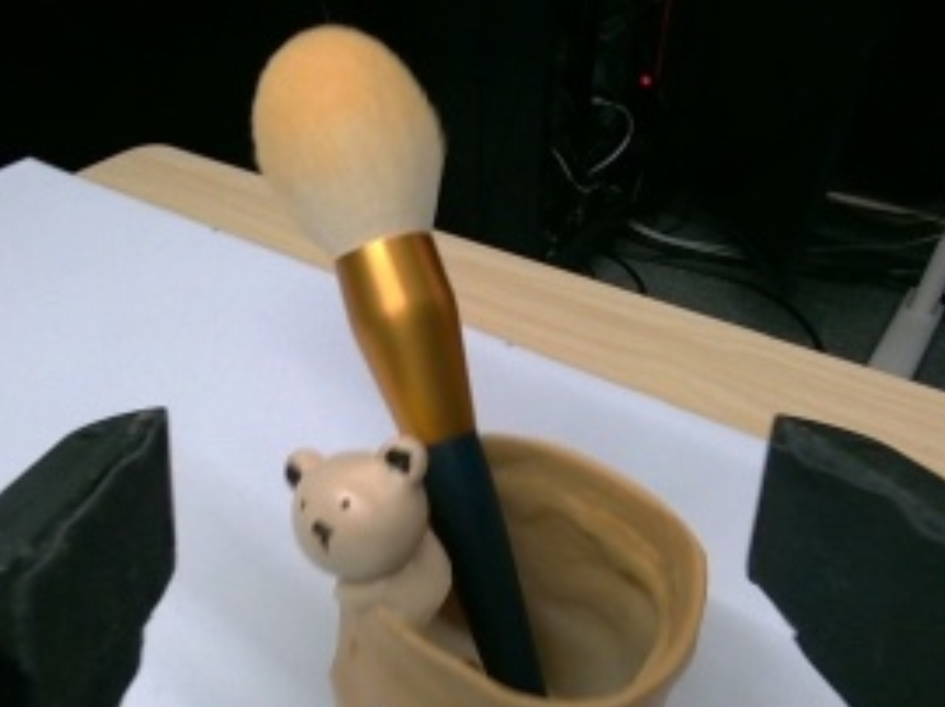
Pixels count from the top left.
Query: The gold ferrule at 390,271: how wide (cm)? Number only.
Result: 2.2
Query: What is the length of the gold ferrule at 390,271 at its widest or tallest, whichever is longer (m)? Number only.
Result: 0.045
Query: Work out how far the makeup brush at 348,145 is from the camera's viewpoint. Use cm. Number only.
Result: 15.7
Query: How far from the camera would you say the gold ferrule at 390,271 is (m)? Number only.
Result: 0.163
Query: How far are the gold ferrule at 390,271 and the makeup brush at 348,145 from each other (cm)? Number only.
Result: 2.7
